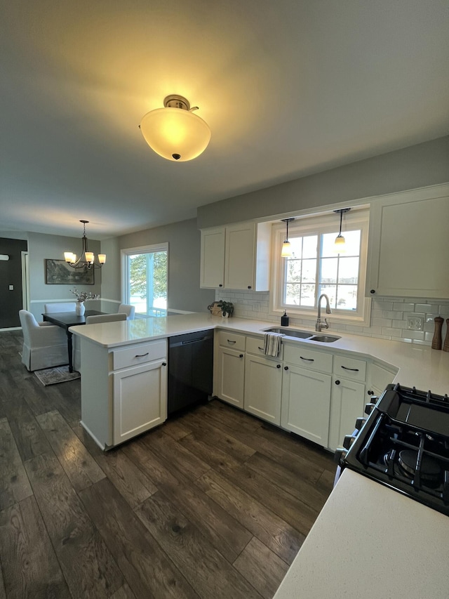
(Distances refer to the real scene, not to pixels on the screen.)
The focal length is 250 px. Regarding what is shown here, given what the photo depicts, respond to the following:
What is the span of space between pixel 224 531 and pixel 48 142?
2.85 m

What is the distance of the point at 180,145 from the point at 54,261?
19.5ft

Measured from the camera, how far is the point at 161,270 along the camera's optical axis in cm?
472

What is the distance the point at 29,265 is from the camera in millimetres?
5438

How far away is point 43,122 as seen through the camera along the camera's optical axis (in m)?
1.61

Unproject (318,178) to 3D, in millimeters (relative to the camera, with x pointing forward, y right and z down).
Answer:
(2256, 860, -1114)

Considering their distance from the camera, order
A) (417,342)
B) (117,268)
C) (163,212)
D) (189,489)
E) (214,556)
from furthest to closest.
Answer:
(117,268) > (163,212) > (417,342) > (189,489) > (214,556)

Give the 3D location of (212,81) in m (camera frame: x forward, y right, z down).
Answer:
(1.26, -0.06, -1.11)

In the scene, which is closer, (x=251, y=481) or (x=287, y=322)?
(x=251, y=481)

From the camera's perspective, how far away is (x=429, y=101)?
1.36m

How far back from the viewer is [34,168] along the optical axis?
2.29 metres

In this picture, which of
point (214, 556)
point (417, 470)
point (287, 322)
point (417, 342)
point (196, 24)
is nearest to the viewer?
point (417, 470)

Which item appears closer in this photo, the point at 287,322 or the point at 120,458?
the point at 120,458

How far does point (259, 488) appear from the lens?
1668mm

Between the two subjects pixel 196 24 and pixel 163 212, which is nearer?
pixel 196 24

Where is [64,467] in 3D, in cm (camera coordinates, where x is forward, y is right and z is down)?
(180, -117, 123)

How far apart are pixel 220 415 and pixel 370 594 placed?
2309 mm

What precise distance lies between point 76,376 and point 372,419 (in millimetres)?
3685

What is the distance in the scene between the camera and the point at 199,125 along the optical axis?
3.95ft

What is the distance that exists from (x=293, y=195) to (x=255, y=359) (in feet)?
5.45

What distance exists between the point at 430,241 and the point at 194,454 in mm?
2362

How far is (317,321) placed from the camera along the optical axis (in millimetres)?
2494

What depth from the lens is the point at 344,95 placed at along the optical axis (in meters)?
1.32
